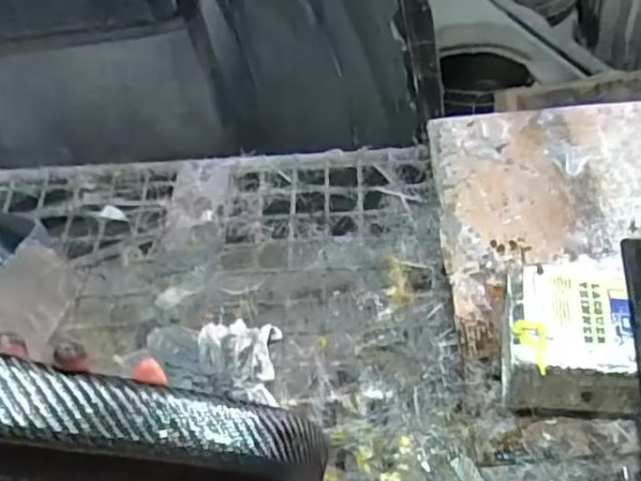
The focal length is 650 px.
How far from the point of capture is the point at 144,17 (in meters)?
1.664

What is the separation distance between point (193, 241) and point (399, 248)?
32.1cm

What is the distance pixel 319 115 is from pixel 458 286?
37.56 inches

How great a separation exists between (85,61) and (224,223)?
0.917 metres

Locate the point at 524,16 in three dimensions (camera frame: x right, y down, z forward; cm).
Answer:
(54.4, -59.4, 169.7)

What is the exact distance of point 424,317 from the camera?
904 mm

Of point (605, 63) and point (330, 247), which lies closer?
point (330, 247)

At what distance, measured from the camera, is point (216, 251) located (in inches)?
40.57

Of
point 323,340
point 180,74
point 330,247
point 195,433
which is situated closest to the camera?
point 195,433

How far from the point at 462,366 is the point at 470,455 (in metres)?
0.124

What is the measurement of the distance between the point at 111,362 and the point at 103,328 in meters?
0.056

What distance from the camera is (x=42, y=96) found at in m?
1.791

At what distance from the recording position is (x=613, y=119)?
1069 millimetres

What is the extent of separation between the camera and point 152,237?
1.071 meters

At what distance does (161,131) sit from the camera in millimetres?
1820

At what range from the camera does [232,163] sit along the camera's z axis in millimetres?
1154

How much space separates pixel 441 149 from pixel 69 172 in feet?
2.088

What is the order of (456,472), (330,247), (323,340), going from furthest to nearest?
(330,247) > (323,340) > (456,472)

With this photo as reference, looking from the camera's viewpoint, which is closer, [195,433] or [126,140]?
[195,433]

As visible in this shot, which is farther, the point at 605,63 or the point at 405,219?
the point at 605,63

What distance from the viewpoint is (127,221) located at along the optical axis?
1107 mm

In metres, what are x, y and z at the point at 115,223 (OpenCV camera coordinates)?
(-0.325, -0.025, 1.111)

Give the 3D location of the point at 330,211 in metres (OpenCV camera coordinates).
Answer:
(0.020, -0.046, 1.063)
